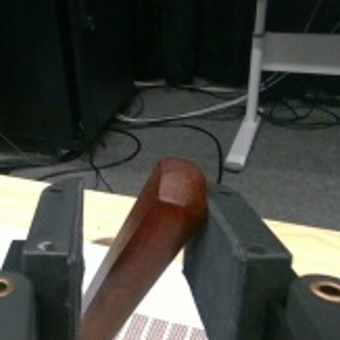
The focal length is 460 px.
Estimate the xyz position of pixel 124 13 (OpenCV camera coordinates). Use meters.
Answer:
(-0.194, -0.651, 1.896)

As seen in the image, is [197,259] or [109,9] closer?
[197,259]

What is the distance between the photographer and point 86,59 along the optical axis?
5.205 feet

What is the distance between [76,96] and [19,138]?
0.27m

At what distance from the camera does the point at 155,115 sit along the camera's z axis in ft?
7.05

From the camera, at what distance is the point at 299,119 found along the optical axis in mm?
2133

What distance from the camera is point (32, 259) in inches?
2.76

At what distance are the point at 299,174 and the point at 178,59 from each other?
89.5 cm

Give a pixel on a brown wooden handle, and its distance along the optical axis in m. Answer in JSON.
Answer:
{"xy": [138, 245], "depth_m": 0.093}

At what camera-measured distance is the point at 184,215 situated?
8.9 cm

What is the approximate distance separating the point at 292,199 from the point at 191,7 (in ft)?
3.46

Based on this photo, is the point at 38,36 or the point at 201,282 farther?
the point at 38,36

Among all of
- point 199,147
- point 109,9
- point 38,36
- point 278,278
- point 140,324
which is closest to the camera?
point 278,278

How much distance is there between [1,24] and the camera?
1.41 meters

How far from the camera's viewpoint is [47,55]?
147.4 centimetres

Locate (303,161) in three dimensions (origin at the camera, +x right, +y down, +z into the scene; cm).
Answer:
(49.8, -3.0, 184.6)

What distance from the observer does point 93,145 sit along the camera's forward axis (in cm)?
189.8

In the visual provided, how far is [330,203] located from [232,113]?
702mm
